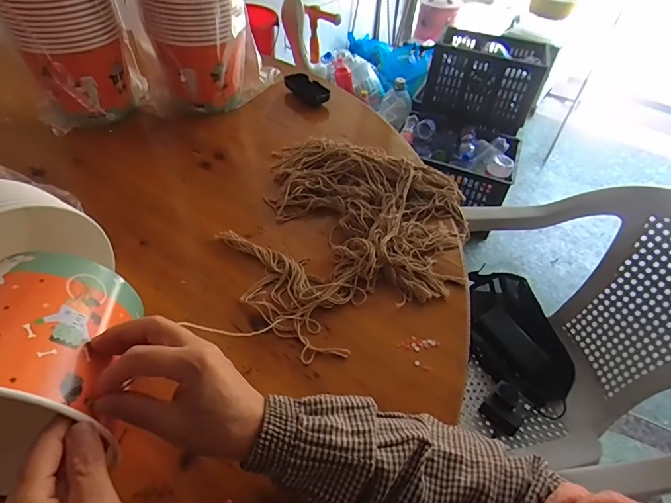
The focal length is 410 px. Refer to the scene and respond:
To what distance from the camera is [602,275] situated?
0.826 m

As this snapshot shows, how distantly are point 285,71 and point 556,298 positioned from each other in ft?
4.049

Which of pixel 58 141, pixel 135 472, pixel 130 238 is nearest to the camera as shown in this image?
pixel 135 472

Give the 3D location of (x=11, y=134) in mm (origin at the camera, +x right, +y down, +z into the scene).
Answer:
(-543, -197, 690)

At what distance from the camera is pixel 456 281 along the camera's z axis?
20.38 inches

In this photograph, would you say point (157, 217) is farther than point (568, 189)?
No

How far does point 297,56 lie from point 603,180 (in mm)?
1651

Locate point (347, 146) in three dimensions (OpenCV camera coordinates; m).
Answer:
(0.019, -0.170, 0.664)

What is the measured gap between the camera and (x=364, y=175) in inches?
24.13

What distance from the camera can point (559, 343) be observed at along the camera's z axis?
0.891 metres

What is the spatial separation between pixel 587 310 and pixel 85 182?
954 mm

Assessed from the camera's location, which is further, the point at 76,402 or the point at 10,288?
the point at 10,288

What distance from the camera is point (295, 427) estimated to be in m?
0.299

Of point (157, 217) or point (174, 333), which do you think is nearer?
point (174, 333)

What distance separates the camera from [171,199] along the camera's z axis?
23.75 inches

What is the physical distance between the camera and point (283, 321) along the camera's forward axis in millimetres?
461

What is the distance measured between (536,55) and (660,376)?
128.5 cm

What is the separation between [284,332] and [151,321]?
6.92 inches

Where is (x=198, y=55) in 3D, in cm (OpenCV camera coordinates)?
(-22.2, -31.7, 66.6)

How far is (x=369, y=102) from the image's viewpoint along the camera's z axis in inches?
72.70

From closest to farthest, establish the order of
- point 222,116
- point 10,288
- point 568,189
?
point 10,288, point 222,116, point 568,189

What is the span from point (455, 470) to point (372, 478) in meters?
0.066

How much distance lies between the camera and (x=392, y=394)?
0.412 meters
